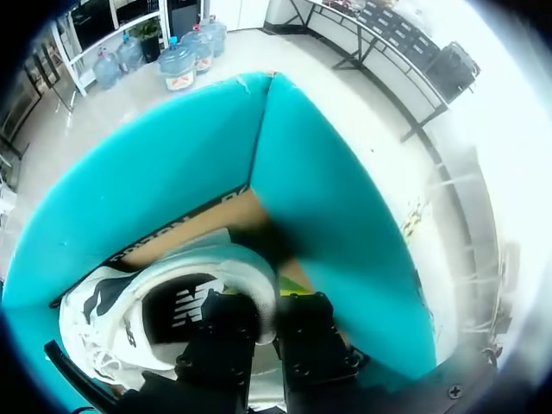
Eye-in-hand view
If I'm looking through this camera, how far away is the spot at <264, 210> in mm?
=> About 207 millimetres.
I need to know which of the shoebox at <336, 198> and the spot at <341, 300> is farther from the camera.
=> The spot at <341, 300> is the farther one.
Determine whether the spot at <259, 217> is located at a distance greater than 400 millimetres from the camera. Answer yes or no.
=> No.
Of the two, the spot at <260, 172> and the spot at <213, 225>, which one is farther back?
=> Probably the spot at <213, 225>.
